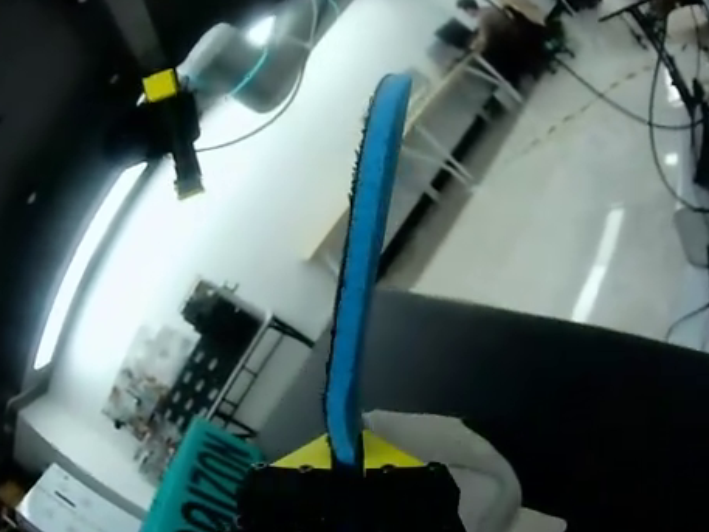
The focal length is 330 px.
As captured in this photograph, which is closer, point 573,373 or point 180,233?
point 573,373

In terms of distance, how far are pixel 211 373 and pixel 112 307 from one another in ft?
4.300

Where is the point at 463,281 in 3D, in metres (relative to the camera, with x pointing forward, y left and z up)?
(1.929, -0.663, -0.084)

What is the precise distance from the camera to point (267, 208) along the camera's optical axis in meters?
2.868

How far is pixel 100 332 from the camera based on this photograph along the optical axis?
249.2 cm

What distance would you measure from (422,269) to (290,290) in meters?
1.169

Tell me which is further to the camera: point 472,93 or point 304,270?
point 472,93

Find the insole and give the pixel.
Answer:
(352, 272)

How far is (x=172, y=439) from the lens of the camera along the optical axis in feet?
7.970

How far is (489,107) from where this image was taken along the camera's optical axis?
11.196 feet

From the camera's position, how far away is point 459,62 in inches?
119.16

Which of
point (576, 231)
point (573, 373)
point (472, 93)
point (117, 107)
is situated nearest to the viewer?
point (573, 373)

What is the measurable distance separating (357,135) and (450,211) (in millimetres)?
1175

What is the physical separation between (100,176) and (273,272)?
6.431ft

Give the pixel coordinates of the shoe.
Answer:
(473, 472)

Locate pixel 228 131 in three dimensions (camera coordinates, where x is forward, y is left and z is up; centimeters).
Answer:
(285.7, 120.5, 135.2)

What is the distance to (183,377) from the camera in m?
2.308

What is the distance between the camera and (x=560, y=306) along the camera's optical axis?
3.696 feet

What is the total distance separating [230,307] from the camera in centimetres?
239.6
